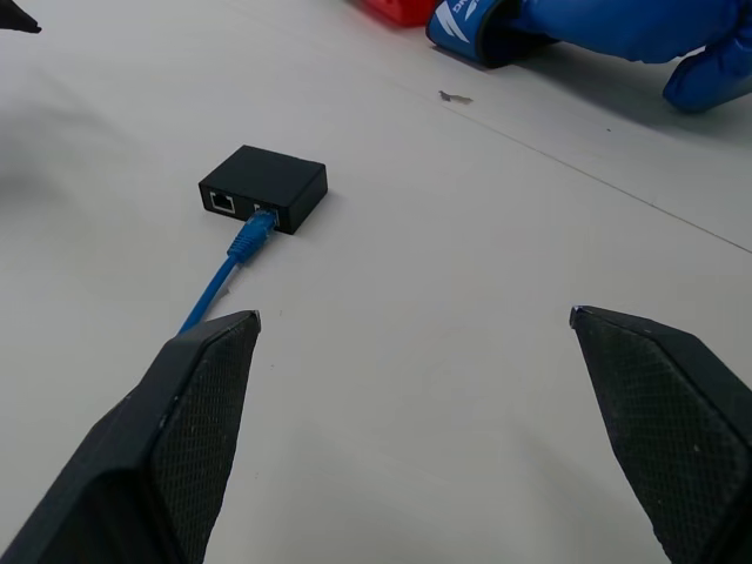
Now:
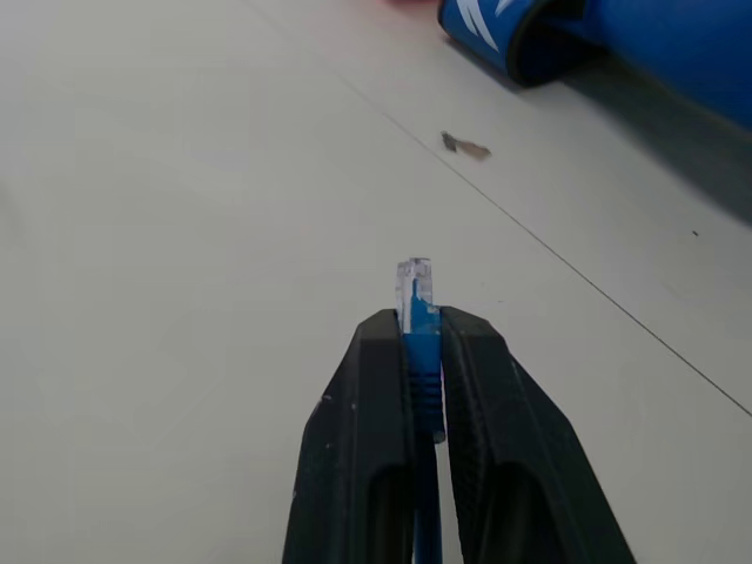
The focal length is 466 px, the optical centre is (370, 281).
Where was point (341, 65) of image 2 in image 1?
[363, 64]
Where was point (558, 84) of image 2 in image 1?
[514, 65]
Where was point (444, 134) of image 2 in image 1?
[441, 92]
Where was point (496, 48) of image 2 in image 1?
[467, 41]
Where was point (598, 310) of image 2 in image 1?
[551, 165]
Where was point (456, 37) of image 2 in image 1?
[440, 43]
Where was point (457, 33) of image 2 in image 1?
[440, 39]
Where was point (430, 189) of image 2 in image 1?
[436, 119]
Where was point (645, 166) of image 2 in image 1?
[576, 102]
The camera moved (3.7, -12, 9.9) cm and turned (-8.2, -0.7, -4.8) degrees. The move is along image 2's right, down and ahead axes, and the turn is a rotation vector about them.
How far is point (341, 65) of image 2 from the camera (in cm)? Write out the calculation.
Match in image 1: (363, 64)
Lens distortion: small
Without the rotation = (363, 64) rotated by (8.2, 0.7, 4.8) degrees = (391, -23)
Parallax in y = -23 - 65 = -88 px
Pixels from centre = -23 - 281 = -304 px
Depth = (focal length · move down - pixels from centre · move ahead) / parallax = (466 · (-12) - (-304) · 9.9) / (-88) = (-5592 - (-3009.6)) / (-88) = -2582.4 / (-88) = 29.3 cm
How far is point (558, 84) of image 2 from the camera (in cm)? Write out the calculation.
Match in image 1: (514, 65)
Lens distortion: small
Without the rotation = (514, 65) rotated by (8.2, 0.7, 4.8) degrees = (554, -9)
Parallax in y = -9 - 84 = -93 px
Pixels from centre = -9 - 281 = -290 px
Depth = (focal length · move down - pixels from centre · move ahead) / parallax = (466 · (-12) - (-290) · 9.9) / (-93) = (-5592 - (-2871)) / (-93) = -2721 / (-93) = 29.3 cm
